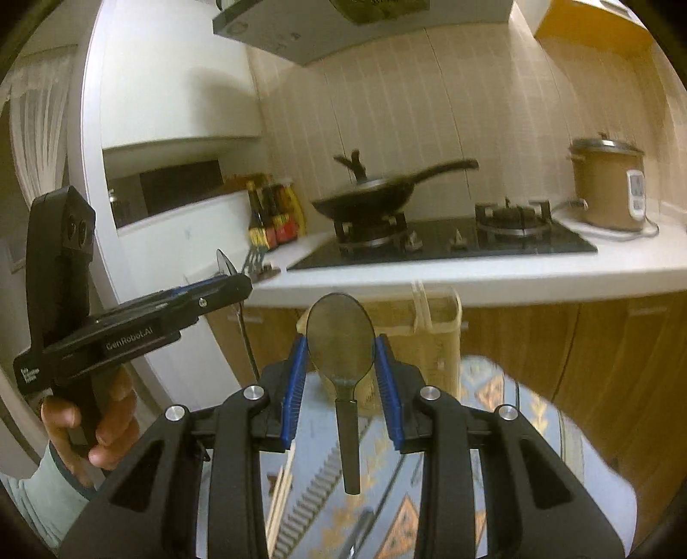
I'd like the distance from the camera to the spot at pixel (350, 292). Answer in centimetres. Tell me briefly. The spot at pixel (350, 292) sits 49.3 cm from the camera.
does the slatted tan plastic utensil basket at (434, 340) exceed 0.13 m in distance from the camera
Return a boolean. true
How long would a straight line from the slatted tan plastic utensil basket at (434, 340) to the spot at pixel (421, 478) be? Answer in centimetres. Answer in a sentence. The Euclidean distance from the slatted tan plastic utensil basket at (434, 340) to the spot at pixel (421, 478) measures 15.9 cm.
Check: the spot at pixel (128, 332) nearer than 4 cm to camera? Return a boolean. false
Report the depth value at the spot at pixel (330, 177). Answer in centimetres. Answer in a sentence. The spot at pixel (330, 177) lies at roughly 103.4 cm from the camera.
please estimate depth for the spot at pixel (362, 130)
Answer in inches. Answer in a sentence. The distance between the lens and the spot at pixel (362, 130) is 35.5 in.
